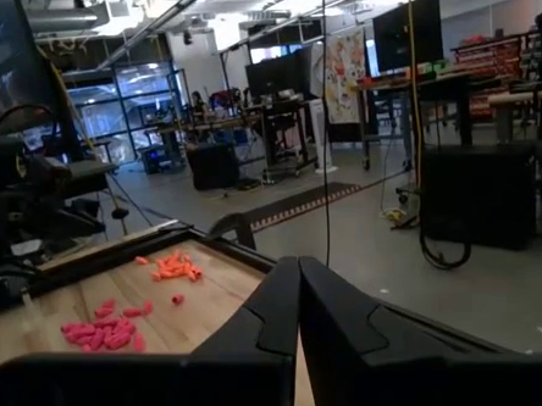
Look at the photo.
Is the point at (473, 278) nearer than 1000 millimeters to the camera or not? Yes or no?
No
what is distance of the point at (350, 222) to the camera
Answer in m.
Depth: 3.10 meters.
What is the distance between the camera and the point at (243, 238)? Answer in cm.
78 centimeters, roughly.
